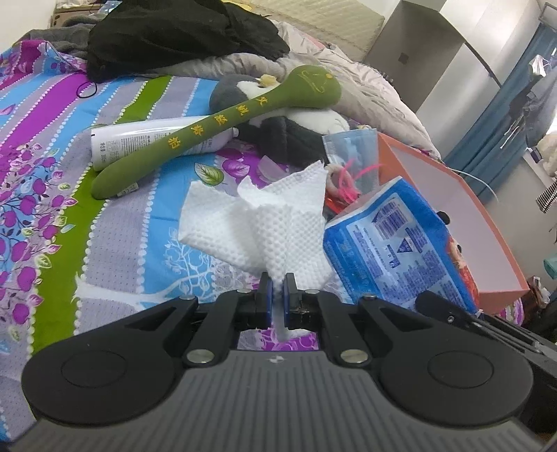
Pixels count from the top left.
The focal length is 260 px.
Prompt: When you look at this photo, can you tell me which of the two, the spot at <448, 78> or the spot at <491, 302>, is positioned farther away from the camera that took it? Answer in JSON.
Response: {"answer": "spot at <448, 78>"}

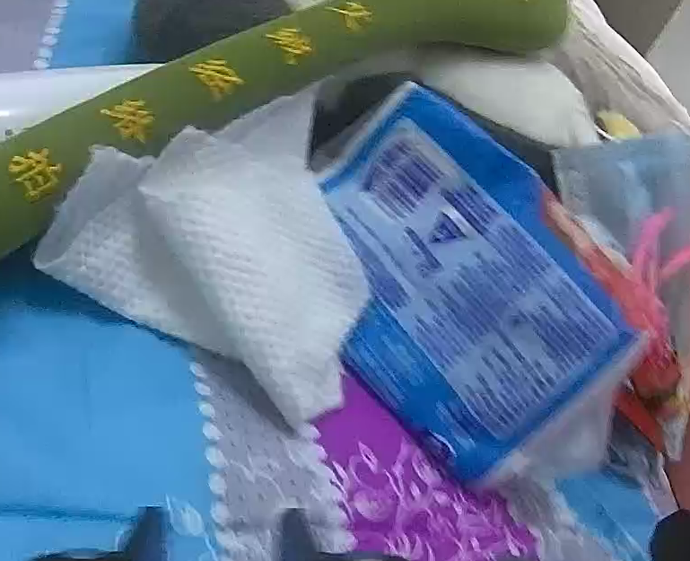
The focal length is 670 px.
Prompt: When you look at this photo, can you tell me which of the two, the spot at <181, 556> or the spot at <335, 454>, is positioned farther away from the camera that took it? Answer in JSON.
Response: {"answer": "spot at <335, 454>"}

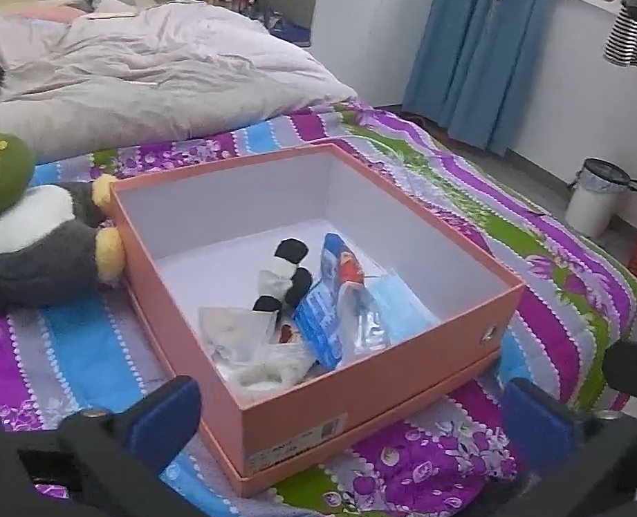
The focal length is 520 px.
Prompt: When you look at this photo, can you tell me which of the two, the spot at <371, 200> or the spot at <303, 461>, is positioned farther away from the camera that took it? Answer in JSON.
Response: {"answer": "spot at <371, 200>"}

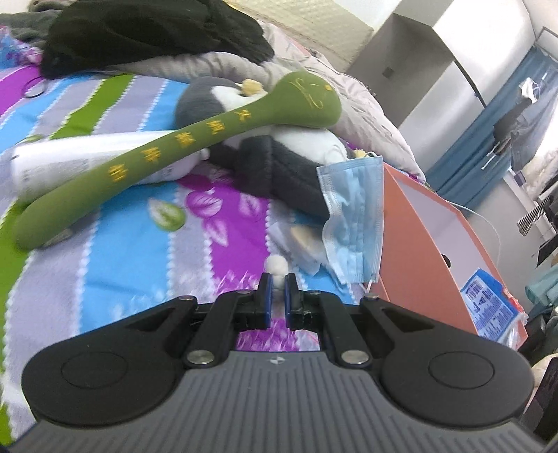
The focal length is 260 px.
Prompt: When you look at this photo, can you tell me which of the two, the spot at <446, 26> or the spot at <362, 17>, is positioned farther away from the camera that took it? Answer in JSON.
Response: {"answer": "spot at <362, 17>"}

